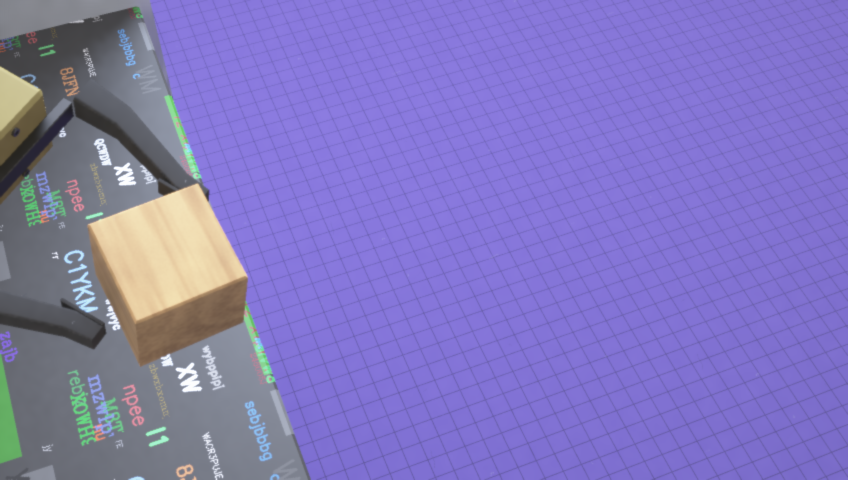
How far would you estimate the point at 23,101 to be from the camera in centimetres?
55.3

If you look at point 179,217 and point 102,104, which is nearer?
point 179,217

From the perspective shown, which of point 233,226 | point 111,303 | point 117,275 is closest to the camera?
point 117,275

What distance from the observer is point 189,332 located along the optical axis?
0.552m

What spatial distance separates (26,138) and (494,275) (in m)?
1.048

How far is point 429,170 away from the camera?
1674 mm

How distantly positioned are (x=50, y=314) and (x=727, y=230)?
4.123 ft

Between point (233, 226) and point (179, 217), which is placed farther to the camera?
point (233, 226)

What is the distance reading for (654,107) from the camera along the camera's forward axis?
5.766ft

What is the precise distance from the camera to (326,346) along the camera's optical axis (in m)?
1.493

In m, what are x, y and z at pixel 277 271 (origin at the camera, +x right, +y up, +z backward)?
(-0.206, -0.044, -1.562)

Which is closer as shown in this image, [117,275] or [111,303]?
[117,275]

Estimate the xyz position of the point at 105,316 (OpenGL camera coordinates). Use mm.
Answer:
(-218, -52, -762)

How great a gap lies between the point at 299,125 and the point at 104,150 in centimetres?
88.2

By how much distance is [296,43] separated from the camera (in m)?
1.826

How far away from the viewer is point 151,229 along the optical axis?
0.532 meters

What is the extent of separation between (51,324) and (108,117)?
11.8cm

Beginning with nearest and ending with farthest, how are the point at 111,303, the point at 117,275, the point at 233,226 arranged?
the point at 117,275 < the point at 111,303 < the point at 233,226

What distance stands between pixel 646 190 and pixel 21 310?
125.4cm

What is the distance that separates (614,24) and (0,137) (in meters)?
1.458

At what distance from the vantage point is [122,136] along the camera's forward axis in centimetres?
58.1

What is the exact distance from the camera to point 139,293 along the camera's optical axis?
516 mm

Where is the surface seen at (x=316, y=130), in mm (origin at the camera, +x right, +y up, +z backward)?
(-166, 169, -1716)
